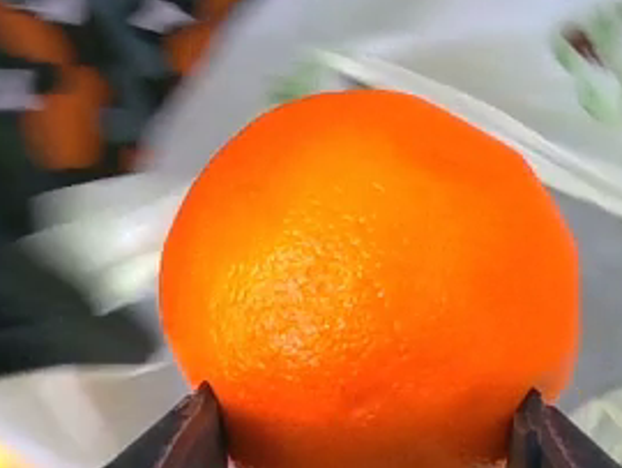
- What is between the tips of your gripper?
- A round orange fruit is between the tips of your gripper.
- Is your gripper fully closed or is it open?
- Your gripper is open, with its tips well apart.
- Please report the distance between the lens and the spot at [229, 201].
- Roughly 14.4cm
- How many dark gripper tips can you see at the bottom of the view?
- Two tips.
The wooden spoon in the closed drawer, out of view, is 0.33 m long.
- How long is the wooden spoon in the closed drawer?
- The wooden spoon is 0.33 m long.
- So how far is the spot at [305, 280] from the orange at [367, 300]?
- Roughly 1.0cm
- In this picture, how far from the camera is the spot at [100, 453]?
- Roughly 24.6cm
